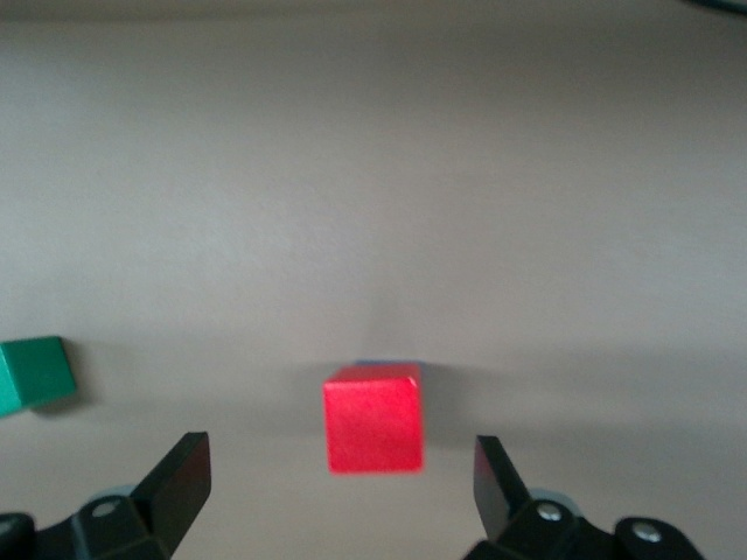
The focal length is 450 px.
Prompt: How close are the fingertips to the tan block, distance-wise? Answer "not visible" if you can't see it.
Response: not visible

Prompt: Give a pixel on the red block, and its distance along the optical axis in centimeters. Answer "not visible" if you can't see it.
Response: (x=375, y=418), 24.8 cm

